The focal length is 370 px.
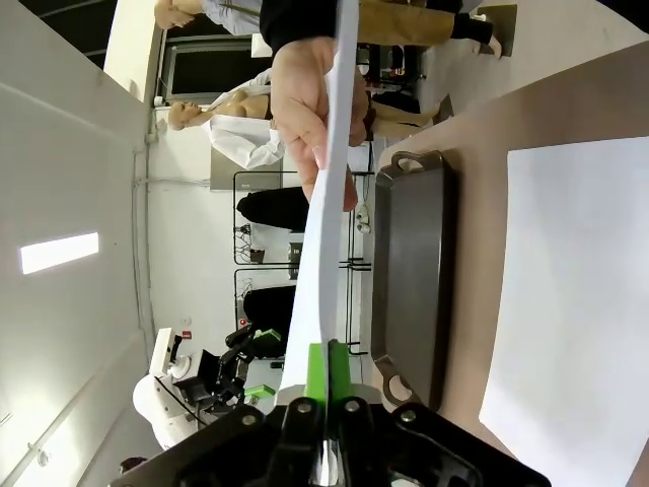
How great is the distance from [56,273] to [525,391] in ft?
9.64

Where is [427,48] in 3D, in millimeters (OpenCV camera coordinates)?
(743, -1554, 2391)

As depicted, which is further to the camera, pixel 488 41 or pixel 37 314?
pixel 37 314

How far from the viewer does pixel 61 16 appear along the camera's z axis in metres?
3.32

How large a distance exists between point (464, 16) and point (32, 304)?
3.06 m

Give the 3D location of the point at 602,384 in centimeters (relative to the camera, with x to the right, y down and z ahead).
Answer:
(20.5, 9.6, 20.7)

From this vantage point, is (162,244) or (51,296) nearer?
(51,296)

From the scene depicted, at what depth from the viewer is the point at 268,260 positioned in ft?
14.45

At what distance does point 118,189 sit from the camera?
11.119 ft

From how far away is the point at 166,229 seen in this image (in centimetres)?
423.7

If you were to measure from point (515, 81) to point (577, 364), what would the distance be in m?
1.63

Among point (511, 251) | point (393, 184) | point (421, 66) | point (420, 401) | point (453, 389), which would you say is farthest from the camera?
point (421, 66)

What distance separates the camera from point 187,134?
4.12 m

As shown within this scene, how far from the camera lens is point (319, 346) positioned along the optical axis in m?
0.13

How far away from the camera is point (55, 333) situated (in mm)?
2150

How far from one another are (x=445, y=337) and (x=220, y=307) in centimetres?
430.1

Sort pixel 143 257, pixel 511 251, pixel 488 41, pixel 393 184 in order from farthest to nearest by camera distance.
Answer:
pixel 143 257 > pixel 488 41 > pixel 393 184 > pixel 511 251

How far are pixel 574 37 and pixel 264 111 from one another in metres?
1.62

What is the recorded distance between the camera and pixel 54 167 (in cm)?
212.9

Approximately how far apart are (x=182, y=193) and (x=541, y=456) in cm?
450.8

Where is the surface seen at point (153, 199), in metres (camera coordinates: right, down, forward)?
(-2.167, -0.689, 4.167)

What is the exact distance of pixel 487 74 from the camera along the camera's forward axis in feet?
5.40

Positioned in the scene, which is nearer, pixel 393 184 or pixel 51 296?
pixel 393 184
